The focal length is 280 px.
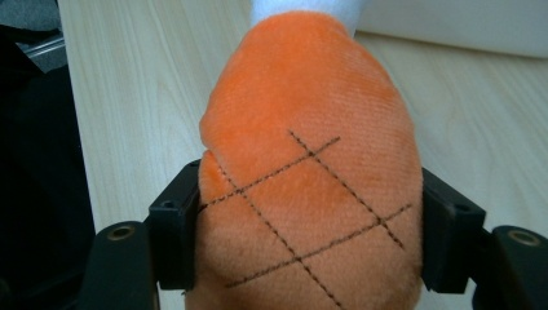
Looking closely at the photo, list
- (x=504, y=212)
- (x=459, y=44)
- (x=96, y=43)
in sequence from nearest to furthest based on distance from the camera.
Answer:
(x=504, y=212), (x=459, y=44), (x=96, y=43)

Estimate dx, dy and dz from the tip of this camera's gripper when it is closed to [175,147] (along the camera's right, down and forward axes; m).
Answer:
(-0.078, -0.011, 0.085)

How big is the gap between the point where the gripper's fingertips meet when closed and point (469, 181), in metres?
0.127

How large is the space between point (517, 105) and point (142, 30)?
28.1cm

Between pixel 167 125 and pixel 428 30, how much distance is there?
19.0 cm

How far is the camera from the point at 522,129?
6.98 inches

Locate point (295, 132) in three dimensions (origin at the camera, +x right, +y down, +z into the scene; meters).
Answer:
(0.005, -0.005, 0.063)

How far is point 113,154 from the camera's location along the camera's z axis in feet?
0.657

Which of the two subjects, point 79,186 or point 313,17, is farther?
point 79,186

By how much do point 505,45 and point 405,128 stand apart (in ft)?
0.560

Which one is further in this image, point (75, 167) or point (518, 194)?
point (75, 167)

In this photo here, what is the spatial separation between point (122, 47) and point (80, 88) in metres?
0.046

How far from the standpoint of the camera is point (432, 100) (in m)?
0.189

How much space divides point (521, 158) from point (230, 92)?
19.4 centimetres

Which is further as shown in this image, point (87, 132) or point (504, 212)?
point (87, 132)

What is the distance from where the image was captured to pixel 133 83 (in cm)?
21.7

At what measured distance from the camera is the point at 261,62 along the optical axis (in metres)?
0.072

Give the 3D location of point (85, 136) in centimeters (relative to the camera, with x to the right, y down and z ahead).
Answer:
(-13.9, -1.4, 20.7)

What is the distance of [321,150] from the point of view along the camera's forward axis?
0.203 ft

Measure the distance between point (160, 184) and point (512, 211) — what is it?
0.719ft

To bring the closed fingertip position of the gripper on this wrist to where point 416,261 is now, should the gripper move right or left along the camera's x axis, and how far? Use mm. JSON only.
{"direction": "right", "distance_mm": 26}

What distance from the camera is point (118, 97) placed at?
214 millimetres

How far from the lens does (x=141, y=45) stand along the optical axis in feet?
0.743

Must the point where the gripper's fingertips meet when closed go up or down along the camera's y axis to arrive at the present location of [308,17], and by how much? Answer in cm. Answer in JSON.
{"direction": "up", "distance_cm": 4.4}

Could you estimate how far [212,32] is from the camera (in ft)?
0.734

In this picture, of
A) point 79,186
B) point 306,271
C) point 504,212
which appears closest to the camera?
point 306,271

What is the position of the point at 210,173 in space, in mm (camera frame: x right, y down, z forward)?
(-15, 5, 67)
